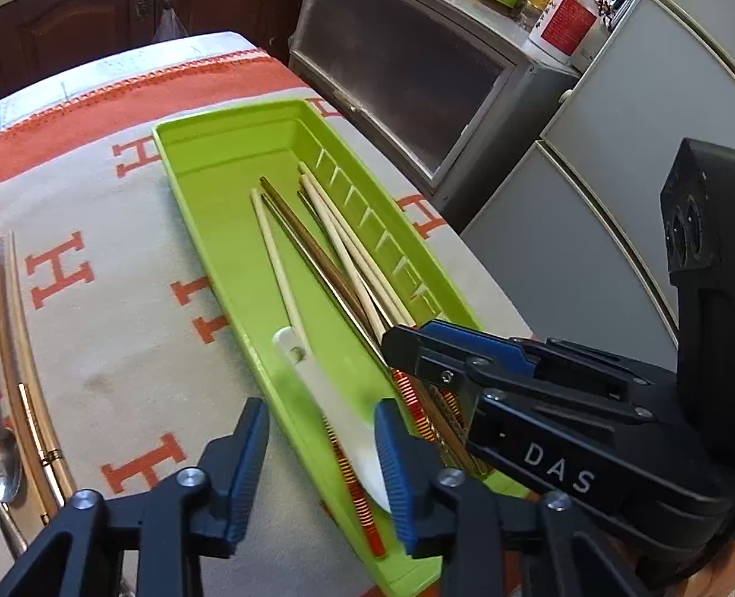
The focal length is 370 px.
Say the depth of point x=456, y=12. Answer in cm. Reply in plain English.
Somewhere near 44.5 centimeters.
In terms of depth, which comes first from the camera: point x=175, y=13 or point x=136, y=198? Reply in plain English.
Point x=136, y=198 sits closer.
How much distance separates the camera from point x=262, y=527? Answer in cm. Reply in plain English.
About 15.0 centimeters from the camera.
